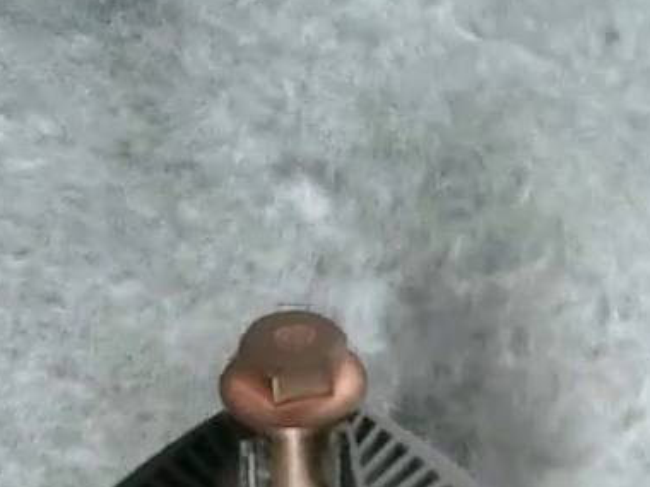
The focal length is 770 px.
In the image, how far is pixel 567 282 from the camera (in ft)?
0.808

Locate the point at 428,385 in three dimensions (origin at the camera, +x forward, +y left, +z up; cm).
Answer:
(23.7, -3.2, -4.4)

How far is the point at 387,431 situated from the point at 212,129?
12.2 cm

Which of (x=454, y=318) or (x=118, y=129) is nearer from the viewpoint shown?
(x=118, y=129)

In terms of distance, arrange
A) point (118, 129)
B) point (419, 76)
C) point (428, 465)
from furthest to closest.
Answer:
point (419, 76) > point (118, 129) > point (428, 465)

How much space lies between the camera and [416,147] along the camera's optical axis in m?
0.226

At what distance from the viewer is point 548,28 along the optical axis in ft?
0.765

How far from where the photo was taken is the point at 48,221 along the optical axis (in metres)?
0.201

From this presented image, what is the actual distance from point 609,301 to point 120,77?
0.542 feet

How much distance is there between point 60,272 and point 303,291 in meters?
0.066

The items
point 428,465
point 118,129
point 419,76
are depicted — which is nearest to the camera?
point 428,465

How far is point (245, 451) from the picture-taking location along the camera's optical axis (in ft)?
0.364

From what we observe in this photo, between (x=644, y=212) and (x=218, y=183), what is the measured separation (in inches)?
5.42

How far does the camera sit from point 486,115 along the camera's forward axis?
0.759 ft

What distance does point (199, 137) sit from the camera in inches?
8.21

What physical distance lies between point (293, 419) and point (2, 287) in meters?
0.124

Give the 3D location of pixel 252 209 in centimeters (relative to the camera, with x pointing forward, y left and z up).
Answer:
(21.5, 2.0, 0.9)

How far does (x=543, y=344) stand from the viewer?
247mm

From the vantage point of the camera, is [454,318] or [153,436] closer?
[153,436]

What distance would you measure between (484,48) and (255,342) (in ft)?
0.488

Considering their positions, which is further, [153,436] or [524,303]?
[524,303]

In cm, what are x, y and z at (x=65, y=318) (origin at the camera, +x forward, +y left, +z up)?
(20.4, 6.9, -2.0)

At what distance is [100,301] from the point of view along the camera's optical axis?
207 mm
